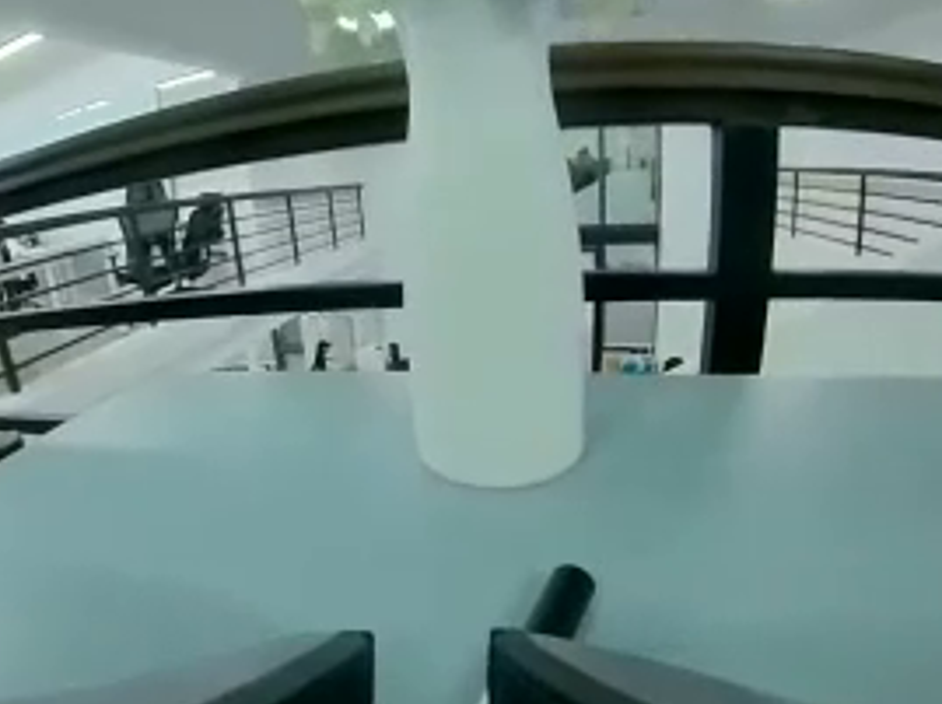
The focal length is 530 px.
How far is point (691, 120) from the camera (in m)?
0.454
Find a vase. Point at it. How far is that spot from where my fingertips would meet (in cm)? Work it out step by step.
Where the fingertips would meet: at (396, 625), depth ≈ 10.7 cm
Vase: at (485, 260), depth ≈ 23.4 cm
Forward = object depth - fingertip depth = 23.4 - 10.7 = 12.7 cm
Right of the fingertips ≈ 3.2 cm
Down from the fingertips ≈ -10.5 cm
Straight-line distance = sqrt(forward^2 + right^2 + down^2) = sqrt(12.7^2 + 3.2^2 + (-10.5)^2) = 16.8 cm
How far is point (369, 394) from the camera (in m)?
0.395
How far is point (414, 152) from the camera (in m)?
0.238
